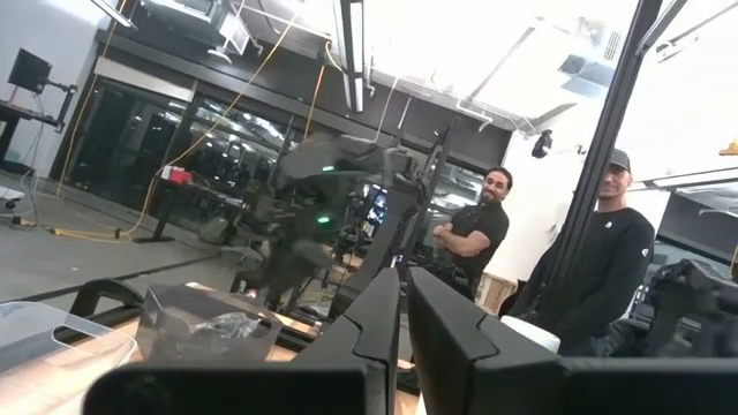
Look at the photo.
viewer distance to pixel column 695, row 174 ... 10.1 ft.
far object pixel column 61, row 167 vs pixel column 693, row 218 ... Pixel column 61, row 167.
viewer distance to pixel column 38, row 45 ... 13.0 ft.
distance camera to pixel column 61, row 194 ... 14.9 ft.
